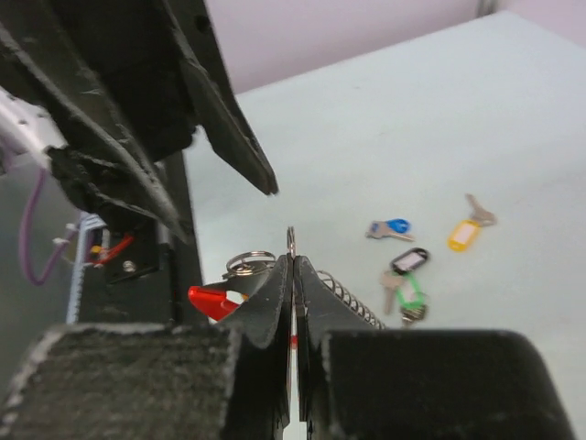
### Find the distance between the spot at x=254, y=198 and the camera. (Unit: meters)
Approximately 0.508 meters

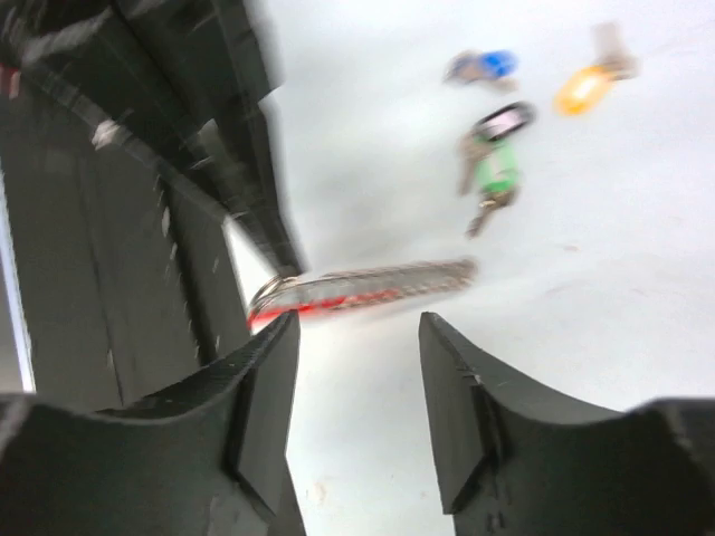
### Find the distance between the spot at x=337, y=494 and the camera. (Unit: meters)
Approximately 0.304 meters

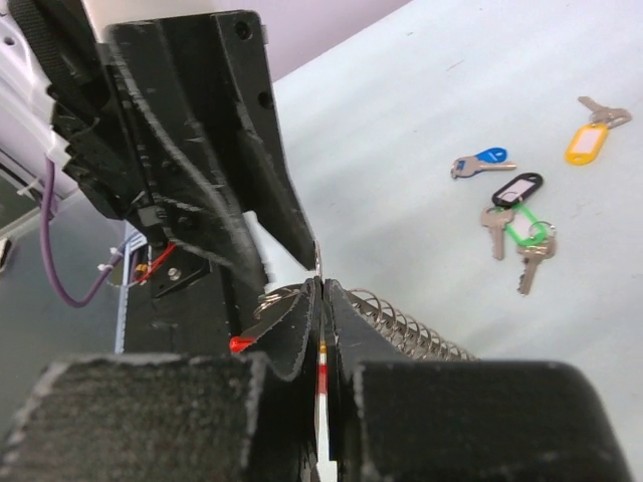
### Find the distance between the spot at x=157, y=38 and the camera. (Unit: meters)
Approximately 0.165 meters

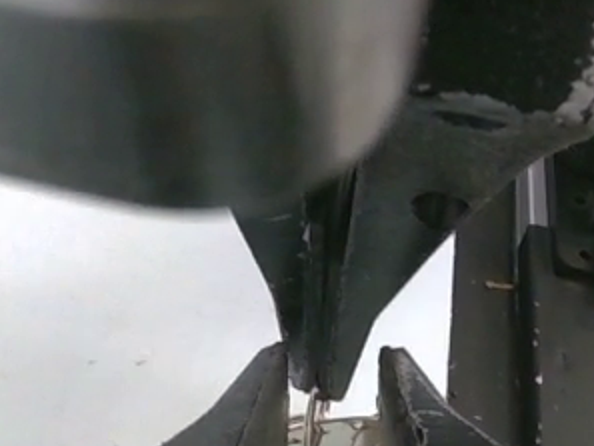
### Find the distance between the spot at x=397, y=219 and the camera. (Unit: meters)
Approximately 0.114 meters

